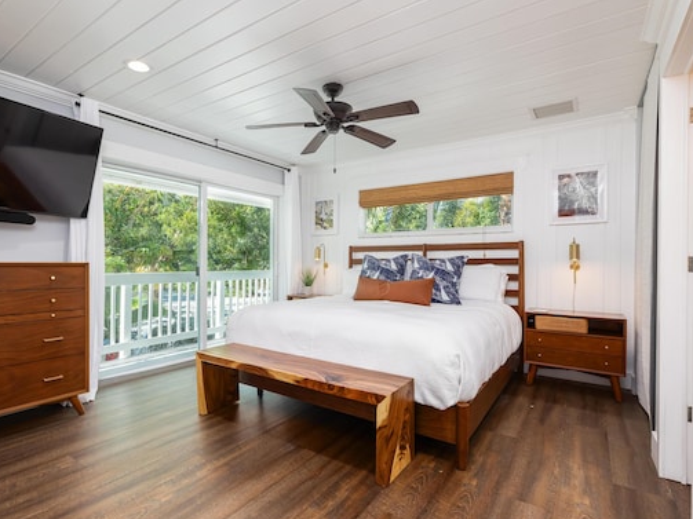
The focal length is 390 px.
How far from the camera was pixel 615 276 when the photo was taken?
3.59m

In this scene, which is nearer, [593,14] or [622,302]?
[593,14]

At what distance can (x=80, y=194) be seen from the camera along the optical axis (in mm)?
2927

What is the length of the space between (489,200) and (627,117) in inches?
51.7

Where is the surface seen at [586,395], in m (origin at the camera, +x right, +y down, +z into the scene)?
(1.97, 1.13, 3.32)

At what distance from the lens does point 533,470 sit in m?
2.11

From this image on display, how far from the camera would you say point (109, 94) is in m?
3.03

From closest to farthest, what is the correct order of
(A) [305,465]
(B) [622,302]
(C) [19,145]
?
(A) [305,465], (C) [19,145], (B) [622,302]

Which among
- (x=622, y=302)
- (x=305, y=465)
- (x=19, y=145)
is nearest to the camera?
(x=305, y=465)

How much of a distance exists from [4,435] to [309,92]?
2.90 m

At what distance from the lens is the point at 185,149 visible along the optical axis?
3967 millimetres

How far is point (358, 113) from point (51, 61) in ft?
6.92

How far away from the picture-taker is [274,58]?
2494 millimetres

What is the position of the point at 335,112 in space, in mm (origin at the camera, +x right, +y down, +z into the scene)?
(-87, -1039, 2715)

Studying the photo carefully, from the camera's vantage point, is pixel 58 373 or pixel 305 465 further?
pixel 58 373

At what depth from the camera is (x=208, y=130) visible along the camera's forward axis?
3.90 metres

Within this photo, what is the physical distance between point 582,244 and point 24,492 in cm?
439

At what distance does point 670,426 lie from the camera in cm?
203

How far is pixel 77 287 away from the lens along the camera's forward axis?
8.77 ft

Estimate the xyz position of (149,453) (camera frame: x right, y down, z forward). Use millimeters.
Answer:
(-1140, 1119, 2156)

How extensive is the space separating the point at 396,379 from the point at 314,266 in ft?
11.1

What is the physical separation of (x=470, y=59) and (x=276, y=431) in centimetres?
274

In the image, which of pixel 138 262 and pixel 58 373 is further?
pixel 138 262
